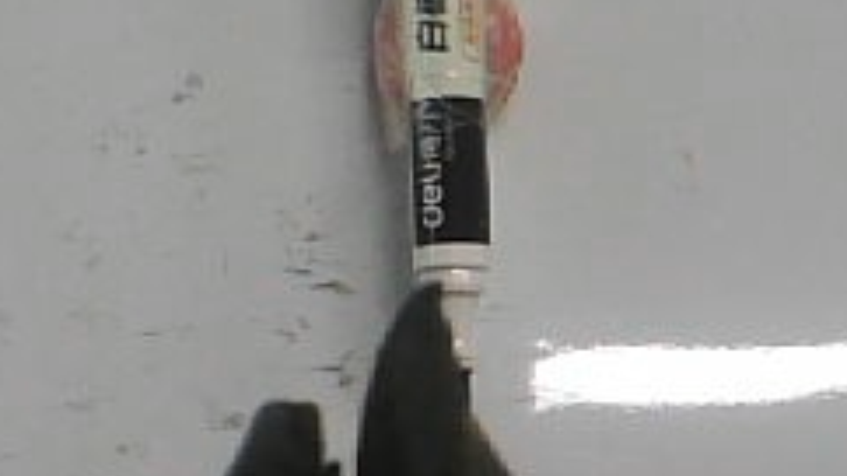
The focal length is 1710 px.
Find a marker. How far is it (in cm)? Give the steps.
Location: (449, 36)
Endpoints: (376, 35), (519, 35)
Size in pixels = 519 − 376 = 143 px
True size ≈ 2.8 cm
Distance from the camera = focal length × true size / size in pixels = 1710 × 2.8 / 143 = 33.5 cm
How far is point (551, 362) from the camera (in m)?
0.333
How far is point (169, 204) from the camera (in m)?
0.341
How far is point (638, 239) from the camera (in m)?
0.338
